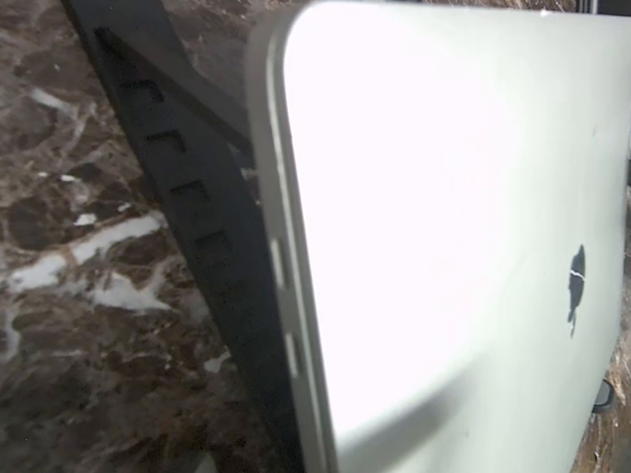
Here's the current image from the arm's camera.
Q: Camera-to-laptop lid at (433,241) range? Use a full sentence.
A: The laptop lid at (433,241) appears at a camera distance of 3.6 in.
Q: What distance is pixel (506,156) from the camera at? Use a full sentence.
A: Seen from the camera, pixel (506,156) lies at a depth of 4.5 in.
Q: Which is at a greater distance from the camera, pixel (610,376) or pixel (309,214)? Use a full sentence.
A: In this photo, of pixel (610,376) and pixel (309,214), the more distant one is pixel (610,376).
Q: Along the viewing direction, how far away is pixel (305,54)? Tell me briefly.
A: The picture puts pixel (305,54) at a depth of 2.4 in.
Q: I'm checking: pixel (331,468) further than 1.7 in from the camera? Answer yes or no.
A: yes
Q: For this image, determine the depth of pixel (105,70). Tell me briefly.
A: Looking through the camera, pixel (105,70) is about 5.8 in away.
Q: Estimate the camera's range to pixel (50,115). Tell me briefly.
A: The camera is separated from pixel (50,115) by 5.6 in.
